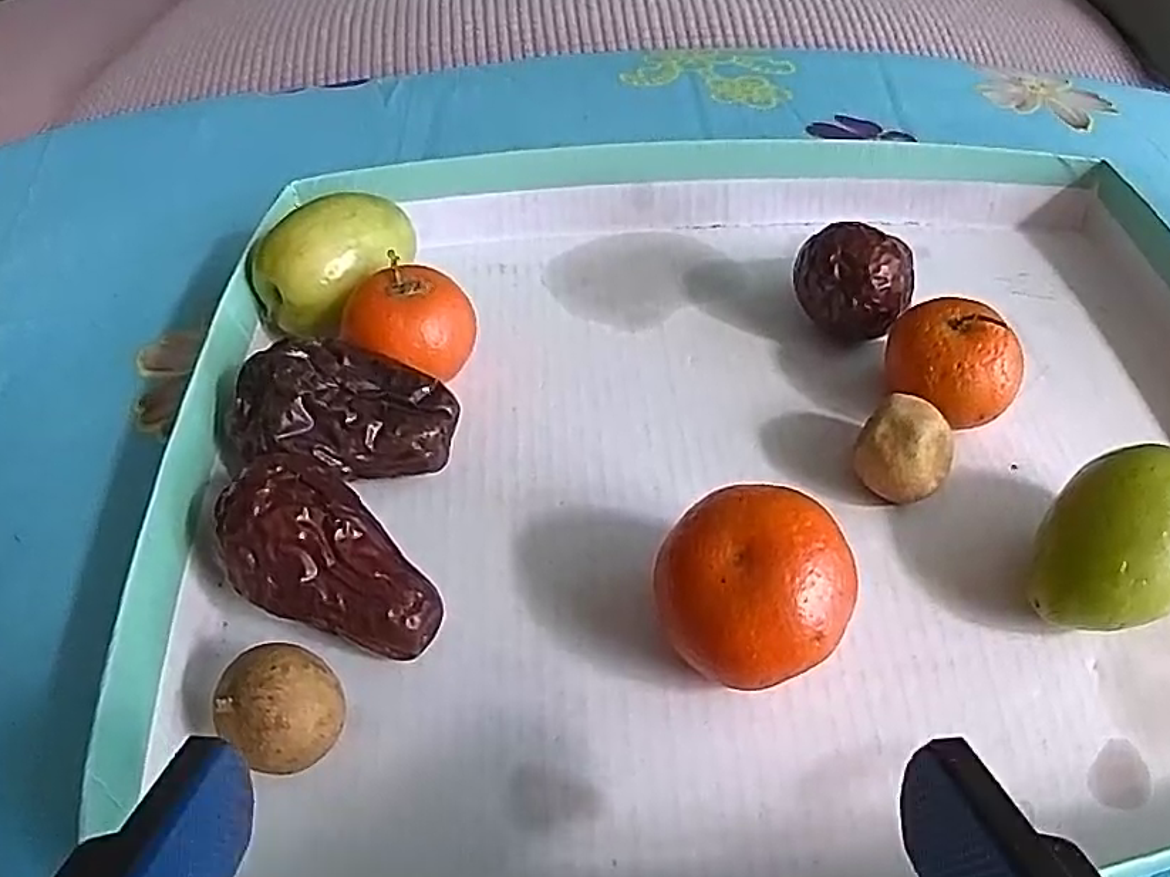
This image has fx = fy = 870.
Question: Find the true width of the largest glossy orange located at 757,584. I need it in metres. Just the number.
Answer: 0.038

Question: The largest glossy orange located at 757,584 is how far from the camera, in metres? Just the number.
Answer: 0.153

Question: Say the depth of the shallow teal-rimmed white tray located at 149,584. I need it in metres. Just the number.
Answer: 0.168

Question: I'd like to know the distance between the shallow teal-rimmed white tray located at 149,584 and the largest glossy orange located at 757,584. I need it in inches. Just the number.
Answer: 4.8

